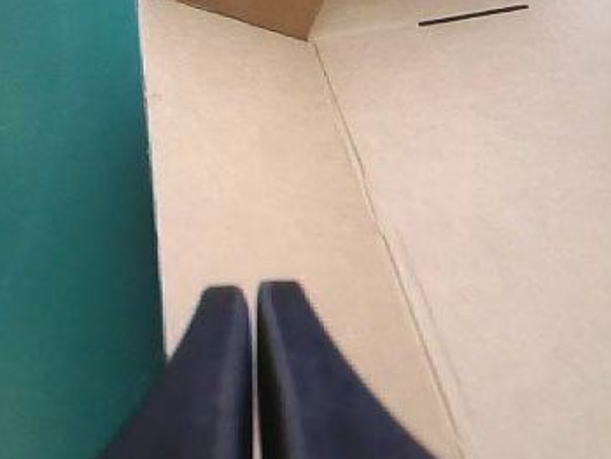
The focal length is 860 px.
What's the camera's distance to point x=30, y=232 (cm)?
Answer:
36.2 cm
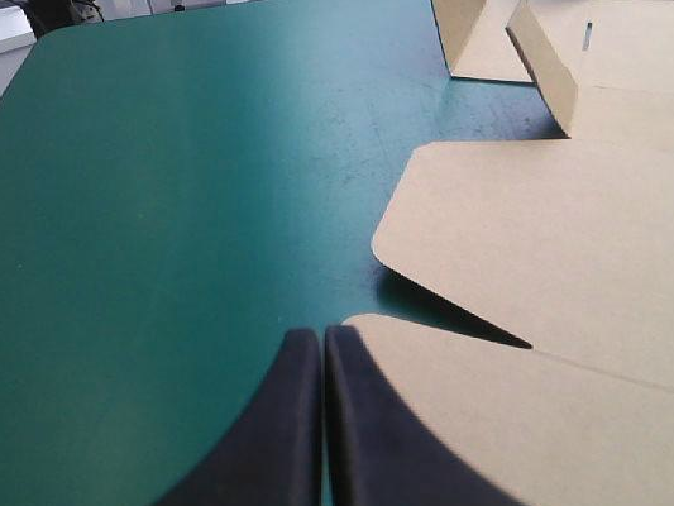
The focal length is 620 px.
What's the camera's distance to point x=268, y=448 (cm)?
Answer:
7.9 cm
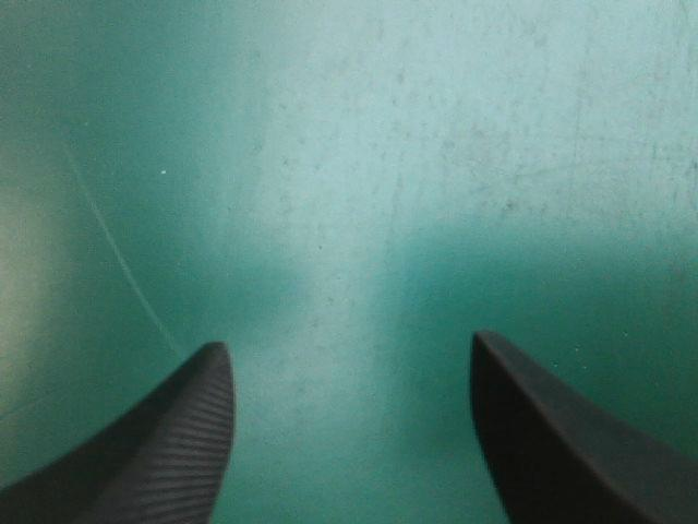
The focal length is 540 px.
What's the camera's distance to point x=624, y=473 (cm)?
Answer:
6.7 cm
